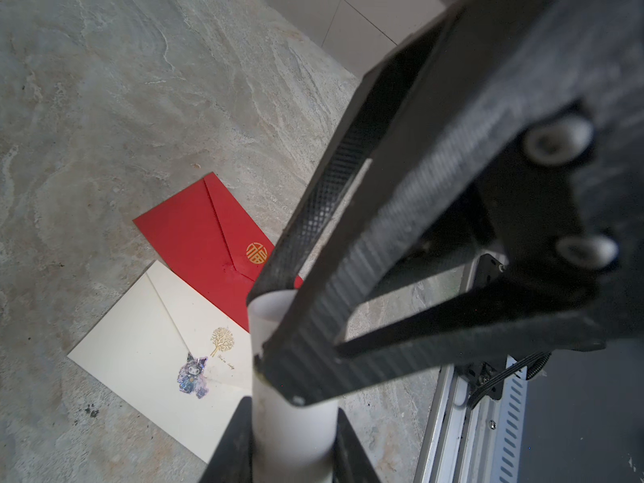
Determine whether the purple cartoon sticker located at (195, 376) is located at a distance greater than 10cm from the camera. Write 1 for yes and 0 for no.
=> 1
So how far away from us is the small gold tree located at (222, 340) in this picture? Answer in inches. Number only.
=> 10.4
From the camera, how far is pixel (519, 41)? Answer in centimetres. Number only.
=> 4.6
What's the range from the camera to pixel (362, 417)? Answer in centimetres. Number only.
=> 30.9
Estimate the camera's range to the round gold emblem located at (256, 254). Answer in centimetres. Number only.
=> 31.7
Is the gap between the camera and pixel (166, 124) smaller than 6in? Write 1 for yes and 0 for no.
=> 0
